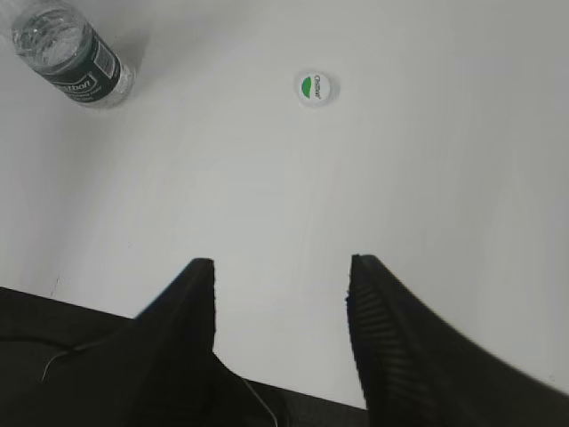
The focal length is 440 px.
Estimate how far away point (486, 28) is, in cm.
41.0
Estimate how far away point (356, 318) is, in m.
0.110
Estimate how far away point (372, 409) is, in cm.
9.9
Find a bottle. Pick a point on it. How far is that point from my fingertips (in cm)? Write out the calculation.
Where the fingertips would meet: at (282, 288), depth ~ 12.1 cm
Bottle: at (71, 54), depth ~ 33.6 cm
Forward = object depth - fingertip depth = 33.6 - 12.1 = 21.5 cm
Right of the fingertips ~ -16.3 cm
Down from the fingertips ~ -13.4 cm
Total distance = sqrt(forward**2 + right**2 + down**2) = sqrt(21.5**2 + (-16.3)**2 + (-13.4)**2) = 30.1 cm
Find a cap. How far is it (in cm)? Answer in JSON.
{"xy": [312, 87], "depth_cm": 41.1}
